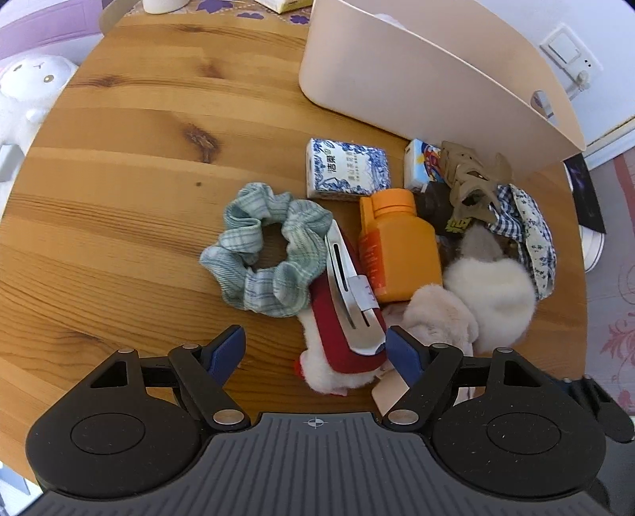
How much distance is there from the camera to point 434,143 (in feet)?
0.765

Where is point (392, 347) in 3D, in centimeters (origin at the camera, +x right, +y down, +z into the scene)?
(2.9, 3.4, 11.9)

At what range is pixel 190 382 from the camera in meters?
0.074

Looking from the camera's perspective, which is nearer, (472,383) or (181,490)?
(181,490)

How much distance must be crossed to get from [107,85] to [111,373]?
259 millimetres

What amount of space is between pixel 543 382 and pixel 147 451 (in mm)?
104

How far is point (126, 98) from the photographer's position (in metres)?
0.180

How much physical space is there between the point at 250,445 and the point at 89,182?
0.226 m

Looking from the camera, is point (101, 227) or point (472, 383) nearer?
point (472, 383)

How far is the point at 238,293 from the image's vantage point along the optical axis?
0.167m

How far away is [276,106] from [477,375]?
0.237m

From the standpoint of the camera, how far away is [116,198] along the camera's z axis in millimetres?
172

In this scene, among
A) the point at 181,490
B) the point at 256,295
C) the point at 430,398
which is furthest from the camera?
the point at 256,295

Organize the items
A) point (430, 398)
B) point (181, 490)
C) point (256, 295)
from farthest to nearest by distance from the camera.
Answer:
point (256, 295) → point (430, 398) → point (181, 490)

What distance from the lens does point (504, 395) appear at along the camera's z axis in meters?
0.062

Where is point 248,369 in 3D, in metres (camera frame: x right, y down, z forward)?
(-0.047, 0.065, 0.176)

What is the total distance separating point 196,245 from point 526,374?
0.626ft

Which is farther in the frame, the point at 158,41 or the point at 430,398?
the point at 158,41

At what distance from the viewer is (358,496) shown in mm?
40

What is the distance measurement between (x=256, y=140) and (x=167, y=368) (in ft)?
0.591

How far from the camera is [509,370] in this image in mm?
78

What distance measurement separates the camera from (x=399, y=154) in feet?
0.797

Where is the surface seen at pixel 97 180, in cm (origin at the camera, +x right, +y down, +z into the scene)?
(-17.2, -6.6, 16.9)
